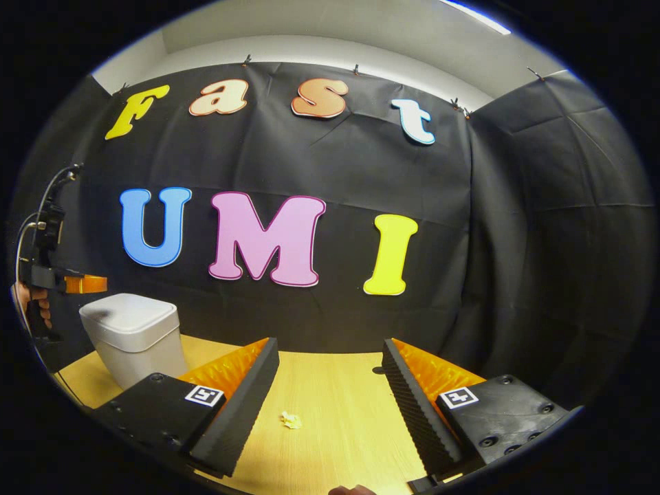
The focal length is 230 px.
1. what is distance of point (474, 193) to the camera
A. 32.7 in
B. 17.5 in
A
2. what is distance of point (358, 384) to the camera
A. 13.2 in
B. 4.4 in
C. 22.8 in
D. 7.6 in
C
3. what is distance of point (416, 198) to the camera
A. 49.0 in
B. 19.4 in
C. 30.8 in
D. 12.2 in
C
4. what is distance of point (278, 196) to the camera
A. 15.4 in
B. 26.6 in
B
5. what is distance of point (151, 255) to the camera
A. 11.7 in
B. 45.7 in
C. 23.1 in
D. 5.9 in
C
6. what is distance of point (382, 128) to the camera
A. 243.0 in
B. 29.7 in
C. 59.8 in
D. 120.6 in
B
